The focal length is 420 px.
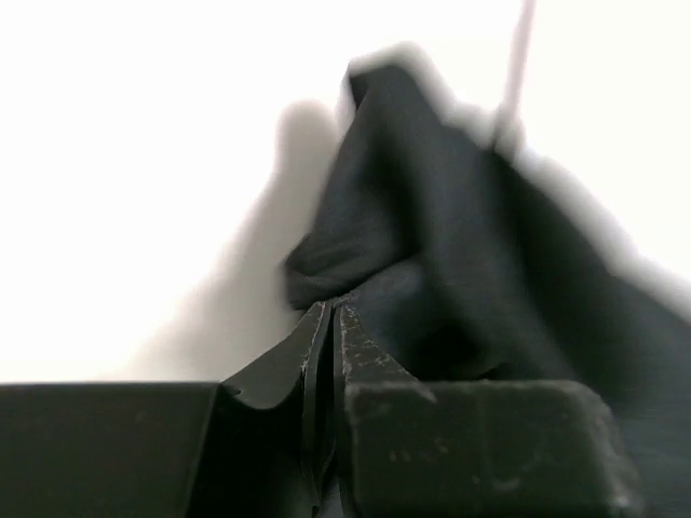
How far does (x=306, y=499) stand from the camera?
0.09 meters

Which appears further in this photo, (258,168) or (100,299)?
(258,168)

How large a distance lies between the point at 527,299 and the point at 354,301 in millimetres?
101

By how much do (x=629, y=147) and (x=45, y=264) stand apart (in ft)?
1.56

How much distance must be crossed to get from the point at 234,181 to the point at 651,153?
16.70 inches

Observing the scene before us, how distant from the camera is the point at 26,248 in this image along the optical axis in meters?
0.18

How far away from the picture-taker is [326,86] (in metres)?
0.25

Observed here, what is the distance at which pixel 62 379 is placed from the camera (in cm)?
18.5

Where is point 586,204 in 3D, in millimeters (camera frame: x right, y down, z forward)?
(210, -53, 369)

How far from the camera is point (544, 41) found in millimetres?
311

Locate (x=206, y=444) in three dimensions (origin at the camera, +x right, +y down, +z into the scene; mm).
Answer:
(-13, 16, 38)

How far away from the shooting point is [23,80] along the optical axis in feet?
0.59

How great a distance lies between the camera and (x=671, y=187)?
1.450 ft

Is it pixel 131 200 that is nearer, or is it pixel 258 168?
pixel 131 200

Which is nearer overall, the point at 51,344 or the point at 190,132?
the point at 51,344

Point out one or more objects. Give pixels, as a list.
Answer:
- black cloth [464,281]

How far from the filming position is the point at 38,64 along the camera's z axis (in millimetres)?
181

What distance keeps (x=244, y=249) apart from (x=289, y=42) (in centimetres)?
12.0
